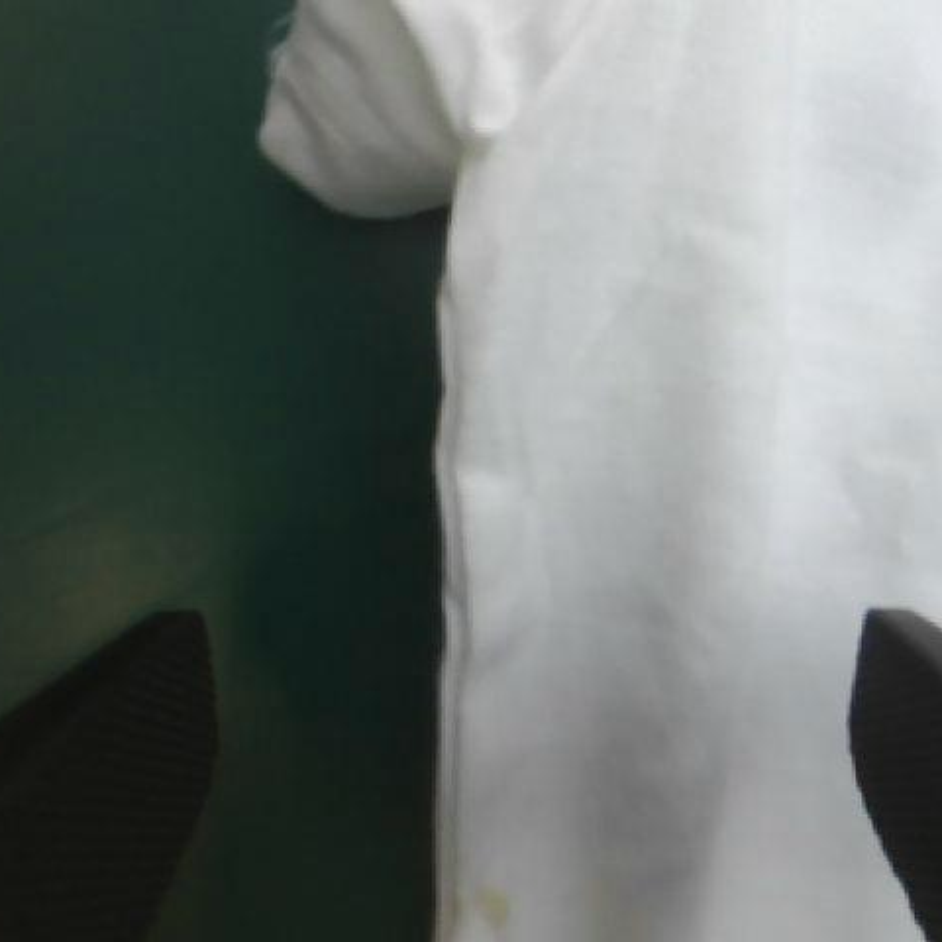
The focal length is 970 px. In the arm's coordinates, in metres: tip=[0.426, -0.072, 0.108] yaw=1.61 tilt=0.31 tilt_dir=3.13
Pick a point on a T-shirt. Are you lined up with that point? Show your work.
T-shirt: pixel (801, 322)
Going straight down, the gripper lands at: (541, 660)
Offset right in the picture ≈ 0.039 m
Offset up in the picture ≈ 0.044 m
Picture right, in the arm's axes = (cos(yaw), sin(yaw)) = (cos(1.61), sin(1.61)) = (-0.039, 0.999)
Picture up, in the arm's axes = (-sin(yaw), cos(yaw)) = (-0.999, -0.039)
Move = offset right × picture right + offset up × picture up = 0.039 × (-0.039, 0.999) + 0.044 × (-0.999, -0.039) = (-0.045, 0.037) m
Target = tip + move = (0.426, -0.072) + (-0.045, 0.037) = (0.381, -0.035) m
Distance to move = √((-0.045)² + 0.037²) = 0.058 m
Lined up (within 0.02 m)? 0.058 ≥ 0.02, so no
